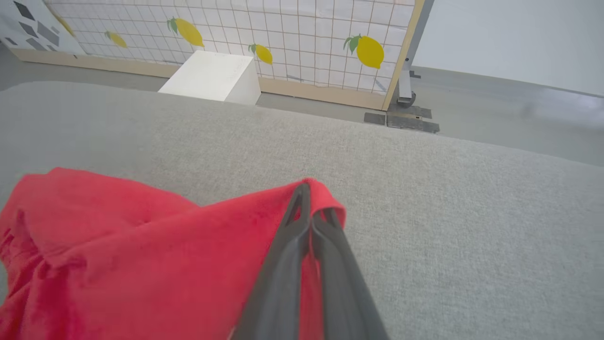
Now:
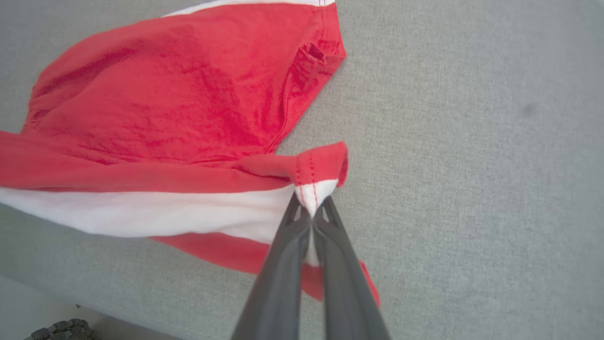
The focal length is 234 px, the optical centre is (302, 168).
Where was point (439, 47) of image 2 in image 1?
[520, 328]
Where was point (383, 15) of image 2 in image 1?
[439, 266]
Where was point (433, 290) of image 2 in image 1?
out of view
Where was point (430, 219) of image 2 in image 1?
out of view
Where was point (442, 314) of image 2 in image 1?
out of view
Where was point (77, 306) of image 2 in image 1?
out of view
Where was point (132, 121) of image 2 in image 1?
out of view
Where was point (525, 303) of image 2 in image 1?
out of view
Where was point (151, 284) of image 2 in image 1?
out of view
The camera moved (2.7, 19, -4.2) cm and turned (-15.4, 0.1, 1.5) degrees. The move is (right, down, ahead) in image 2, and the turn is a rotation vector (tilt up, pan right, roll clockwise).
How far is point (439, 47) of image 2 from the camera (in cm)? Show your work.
Same point in image 1: (520, 328)
Lens distortion: too large to triangulate
Depth: about 23.5 cm
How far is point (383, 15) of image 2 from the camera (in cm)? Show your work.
Same point in image 1: (439, 266)
Lens distortion: small
Without the rotation = (439, 266) rotated by (15.4, -0.1, -1.5) degrees = (431, 195)
Shift in y = 195 - 15 = 180 px
Pixels from centre = 195 - 168 = 27 px
Depth = (focal length * move down - pixels from centre * move ahead) / shift = (234 * 19 - 27 * (-4.2)) / 180 = (4446 - (-113.4)) / 180 = 4559.4 / 180 = 25.3 cm
